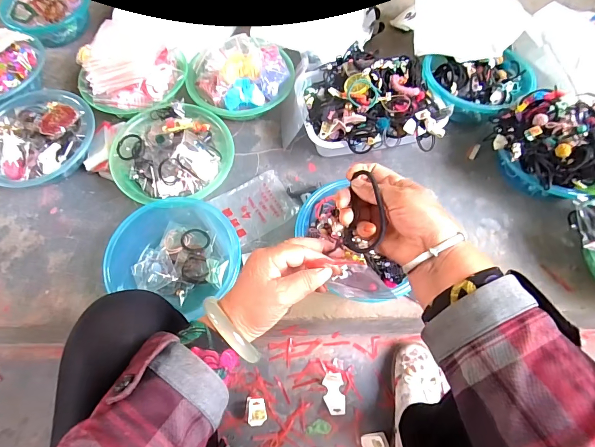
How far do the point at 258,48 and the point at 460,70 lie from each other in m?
0.438

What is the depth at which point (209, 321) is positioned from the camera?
1.007 ft

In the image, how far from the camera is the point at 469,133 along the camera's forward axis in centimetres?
82.0

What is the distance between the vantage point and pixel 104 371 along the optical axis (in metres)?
0.315

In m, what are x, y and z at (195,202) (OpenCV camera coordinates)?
(-0.190, -0.038, 0.625)

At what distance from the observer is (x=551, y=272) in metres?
0.677

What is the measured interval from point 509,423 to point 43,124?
80.6cm

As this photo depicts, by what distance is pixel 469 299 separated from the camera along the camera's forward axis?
0.292 metres

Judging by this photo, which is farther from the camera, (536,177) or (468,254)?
(536,177)

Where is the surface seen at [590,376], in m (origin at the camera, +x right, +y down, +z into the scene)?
(0.200, 0.106, 0.263)

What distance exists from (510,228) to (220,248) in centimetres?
55.7

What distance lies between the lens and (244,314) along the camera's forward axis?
301mm

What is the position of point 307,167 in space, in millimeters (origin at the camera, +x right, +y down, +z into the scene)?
(18, -119, 755)

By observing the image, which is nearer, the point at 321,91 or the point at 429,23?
the point at 321,91

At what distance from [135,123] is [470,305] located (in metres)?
0.671

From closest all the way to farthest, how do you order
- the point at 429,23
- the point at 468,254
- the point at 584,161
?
the point at 468,254 → the point at 584,161 → the point at 429,23

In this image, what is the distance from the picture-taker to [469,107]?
78.1 centimetres

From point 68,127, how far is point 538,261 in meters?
0.936

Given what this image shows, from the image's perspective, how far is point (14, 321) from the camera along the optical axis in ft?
1.861

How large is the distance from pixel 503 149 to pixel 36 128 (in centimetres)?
91.0

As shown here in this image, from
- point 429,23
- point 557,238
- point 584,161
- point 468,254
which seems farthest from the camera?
point 429,23

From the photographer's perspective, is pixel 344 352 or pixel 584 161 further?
pixel 344 352

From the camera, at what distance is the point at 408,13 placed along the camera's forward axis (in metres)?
0.939
